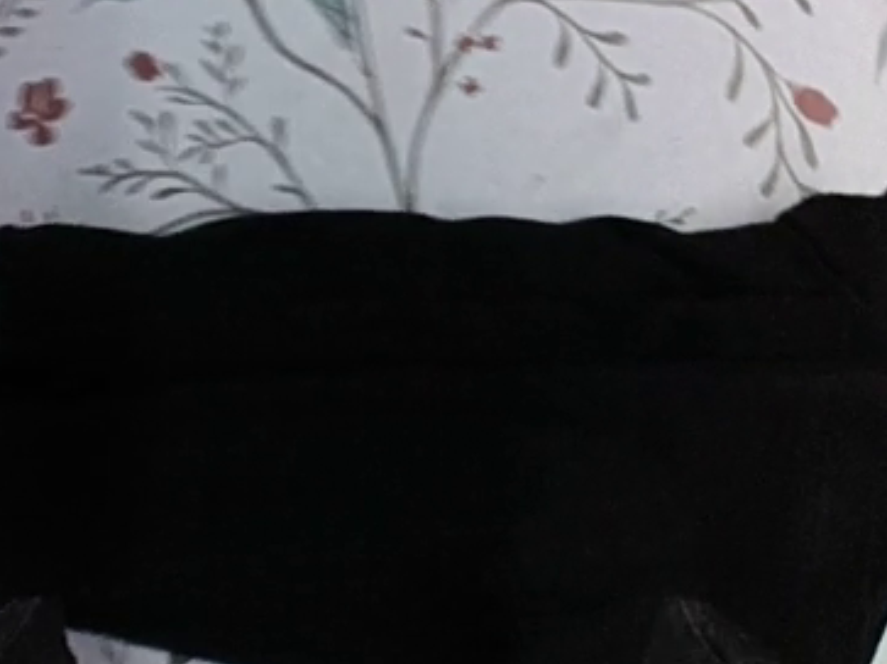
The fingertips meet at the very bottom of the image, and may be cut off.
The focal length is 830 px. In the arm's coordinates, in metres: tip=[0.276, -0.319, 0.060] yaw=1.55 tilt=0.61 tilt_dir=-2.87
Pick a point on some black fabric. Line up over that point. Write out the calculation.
Black fabric: pixel (367, 455)
Spot straight below the gripper: (417, 551)
Offset right in the picture ≈ -0.008 m
Offset up in the picture ≈ 0.018 m
Picture right, in the arm's axes = (cos(yaw), sin(yaw)) = (cos(1.55), sin(1.55)) = (0.021, 1.000)
Picture up, in the arm's axes = (-sin(yaw), cos(yaw)) = (-1.000, 0.021)
Move = offset right × picture right + offset up × picture up = -0.008 × (0.021, 1.000) + 0.018 × (-1.000, 0.021) = (-0.018, -0.008) m
New position = tip + move = (0.276, -0.319) + (-0.018, -0.008) = (0.258, -0.327) m
Length of the move = √((-0.018)² + (-0.008)²) = 0.01970 m
Already lined up (within 0.02 m)? 0.01970 < 0.02, so yes
